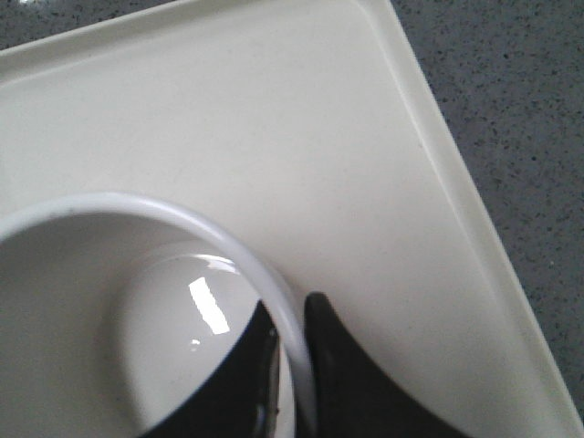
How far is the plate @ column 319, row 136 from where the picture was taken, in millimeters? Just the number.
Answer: 217
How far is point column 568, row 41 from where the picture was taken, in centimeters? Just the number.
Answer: 23.7
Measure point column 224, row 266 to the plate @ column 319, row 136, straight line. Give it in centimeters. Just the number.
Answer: 7.9
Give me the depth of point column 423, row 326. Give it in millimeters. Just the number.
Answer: 204
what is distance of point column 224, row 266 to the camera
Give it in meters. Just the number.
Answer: 0.185
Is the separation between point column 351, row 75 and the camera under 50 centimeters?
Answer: Yep
